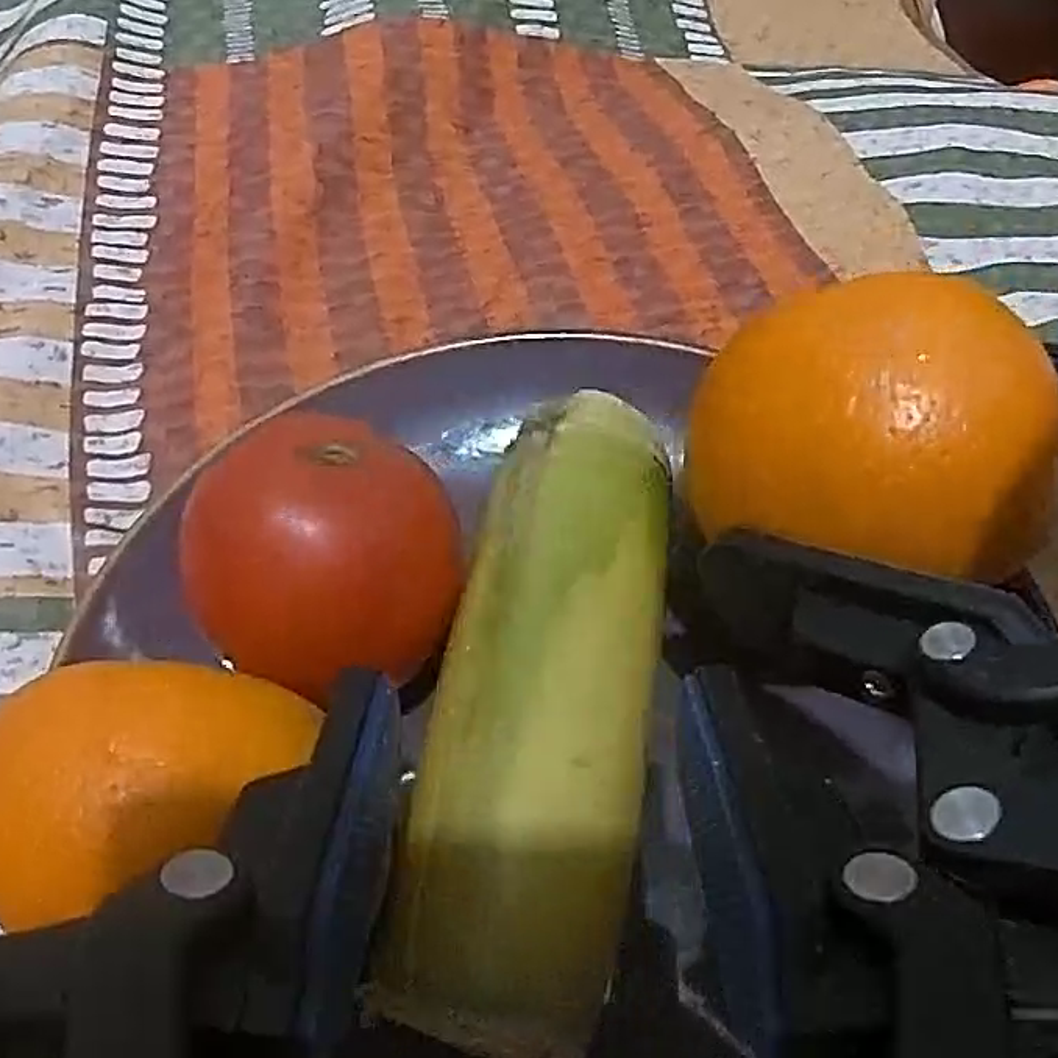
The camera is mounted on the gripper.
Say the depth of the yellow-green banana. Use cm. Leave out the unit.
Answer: 13.9
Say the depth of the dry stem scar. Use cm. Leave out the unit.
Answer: 15.5
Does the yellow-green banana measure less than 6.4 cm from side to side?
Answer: yes
